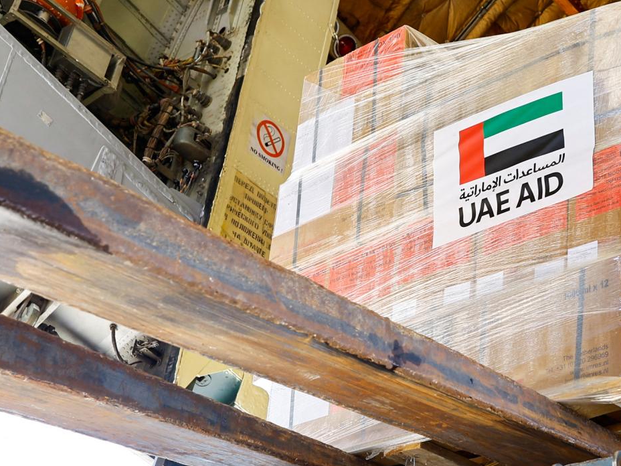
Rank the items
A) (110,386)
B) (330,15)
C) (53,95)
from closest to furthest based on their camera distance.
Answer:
(110,386), (53,95), (330,15)

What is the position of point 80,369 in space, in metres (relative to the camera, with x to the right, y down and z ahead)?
(-0.55, 0.33, 3.05)

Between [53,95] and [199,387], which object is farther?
[53,95]

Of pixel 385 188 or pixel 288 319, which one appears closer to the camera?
pixel 288 319

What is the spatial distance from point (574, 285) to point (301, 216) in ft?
4.30

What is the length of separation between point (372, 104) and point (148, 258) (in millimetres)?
1996

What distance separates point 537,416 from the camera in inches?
117

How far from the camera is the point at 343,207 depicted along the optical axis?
4.08 metres

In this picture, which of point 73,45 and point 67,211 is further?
point 73,45

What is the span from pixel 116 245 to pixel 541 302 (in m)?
1.35

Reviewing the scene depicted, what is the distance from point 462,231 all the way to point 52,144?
11.8 feet

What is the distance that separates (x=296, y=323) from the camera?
256cm

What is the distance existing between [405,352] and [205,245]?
1.87ft

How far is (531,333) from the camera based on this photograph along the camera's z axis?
3224 mm

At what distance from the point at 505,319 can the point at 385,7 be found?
621 cm

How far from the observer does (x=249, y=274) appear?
252 centimetres

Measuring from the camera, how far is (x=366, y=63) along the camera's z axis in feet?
14.3

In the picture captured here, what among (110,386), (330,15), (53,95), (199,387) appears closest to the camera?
(110,386)

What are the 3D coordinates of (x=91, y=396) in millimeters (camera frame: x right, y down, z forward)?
(-522, 397, 3031)

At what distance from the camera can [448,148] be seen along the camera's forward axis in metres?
3.76

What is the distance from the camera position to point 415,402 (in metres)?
2.93

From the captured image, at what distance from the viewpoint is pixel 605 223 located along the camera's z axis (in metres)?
3.21

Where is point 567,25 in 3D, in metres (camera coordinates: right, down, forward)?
(0.78, -0.63, 3.67)
